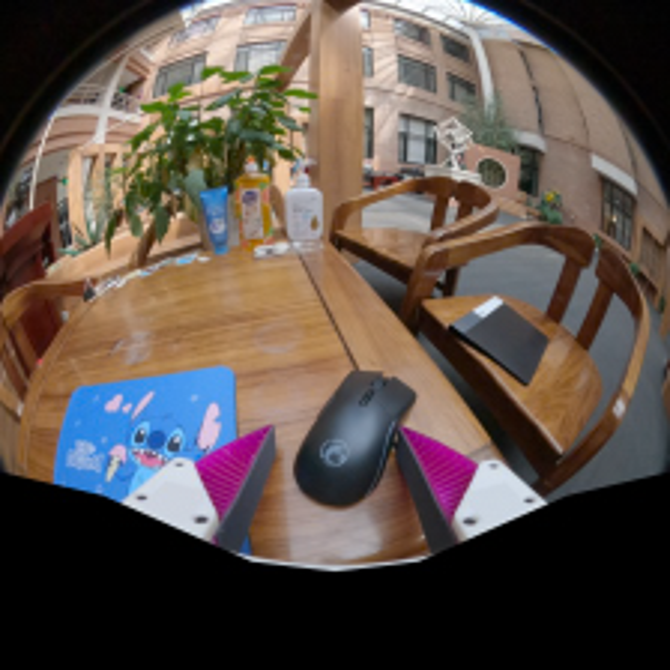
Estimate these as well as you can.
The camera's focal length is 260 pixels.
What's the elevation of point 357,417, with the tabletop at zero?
3.7 cm
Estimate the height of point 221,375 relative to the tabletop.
0.0 cm
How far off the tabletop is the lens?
18.8 cm
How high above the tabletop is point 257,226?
5.4 cm
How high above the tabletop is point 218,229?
6.1 cm
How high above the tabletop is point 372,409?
3.7 cm
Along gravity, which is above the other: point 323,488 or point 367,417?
point 367,417
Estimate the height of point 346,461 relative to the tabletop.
3.0 cm
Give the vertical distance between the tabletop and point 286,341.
0.0 cm
